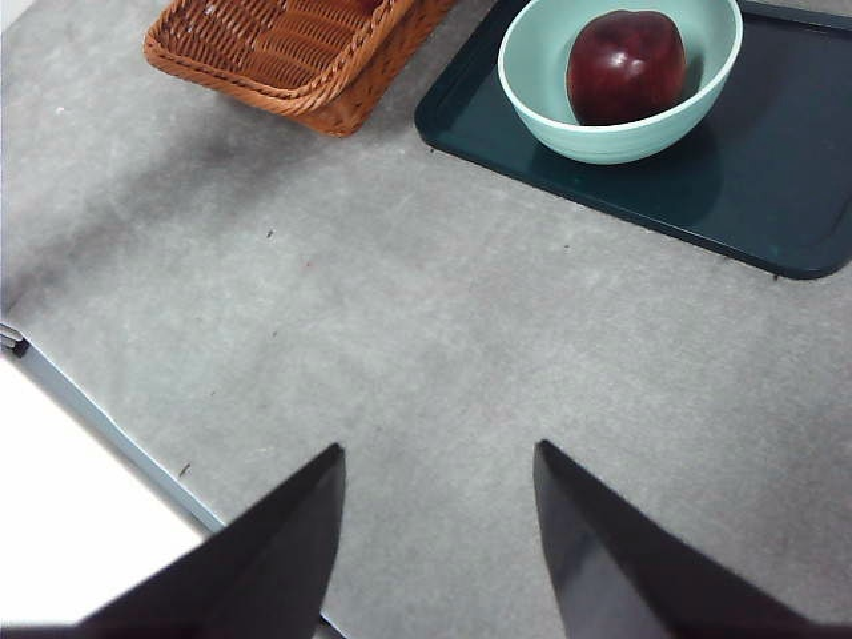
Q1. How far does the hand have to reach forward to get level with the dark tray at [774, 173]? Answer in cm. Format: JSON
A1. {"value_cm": 21.4}

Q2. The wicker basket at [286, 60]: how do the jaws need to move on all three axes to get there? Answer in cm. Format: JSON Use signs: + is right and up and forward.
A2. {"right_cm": -11.5, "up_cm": 8.9, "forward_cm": 39.9}

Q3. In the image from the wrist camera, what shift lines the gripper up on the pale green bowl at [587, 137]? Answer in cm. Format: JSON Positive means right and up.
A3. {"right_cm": 7.4, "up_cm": 4.8}

